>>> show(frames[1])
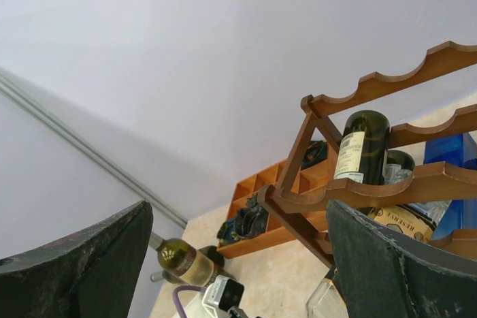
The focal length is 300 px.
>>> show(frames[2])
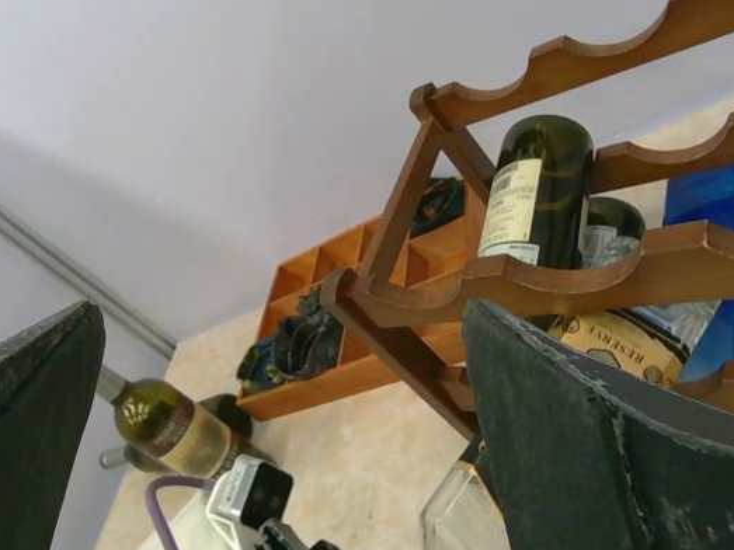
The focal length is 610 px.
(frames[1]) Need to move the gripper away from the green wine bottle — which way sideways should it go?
left

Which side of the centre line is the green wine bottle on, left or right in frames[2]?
right

